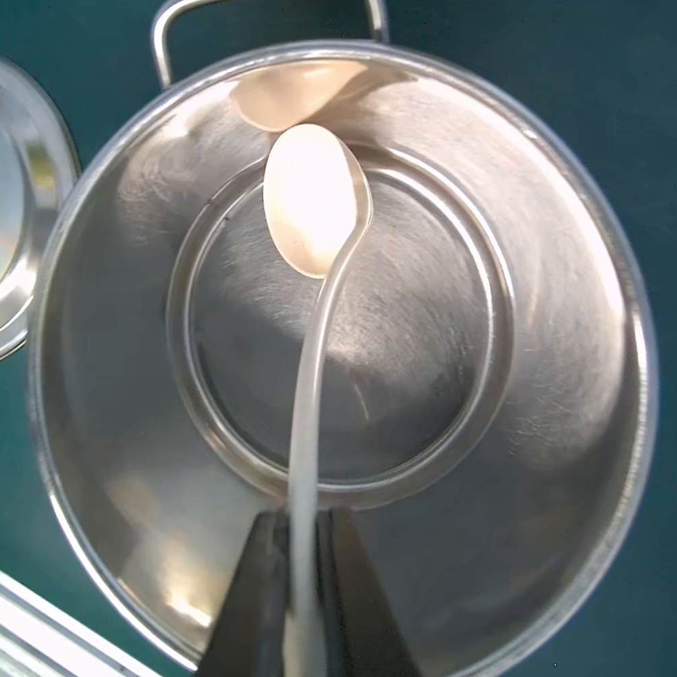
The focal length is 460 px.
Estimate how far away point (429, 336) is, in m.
0.346
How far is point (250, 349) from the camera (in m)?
0.364
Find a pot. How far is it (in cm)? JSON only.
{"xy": [492, 370], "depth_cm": 33.7}
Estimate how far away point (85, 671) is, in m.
0.386
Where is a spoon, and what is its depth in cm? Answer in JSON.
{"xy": [315, 184], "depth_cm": 26.5}
